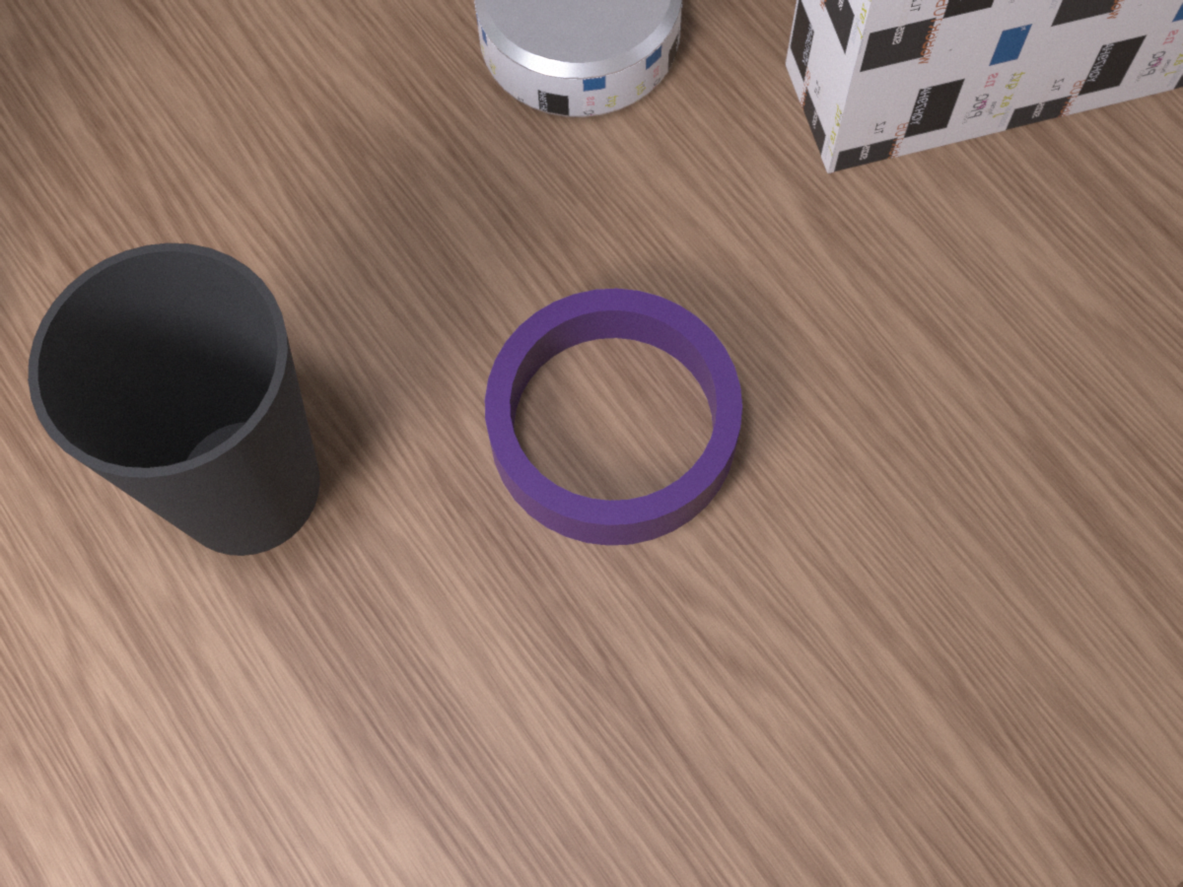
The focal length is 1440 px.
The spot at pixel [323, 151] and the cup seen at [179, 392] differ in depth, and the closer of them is the cup seen at [179, 392].
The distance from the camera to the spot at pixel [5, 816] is 50.1 cm.
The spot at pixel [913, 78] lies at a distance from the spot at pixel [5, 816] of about 42.2 cm.
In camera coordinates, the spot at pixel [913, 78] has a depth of 54.2 cm.
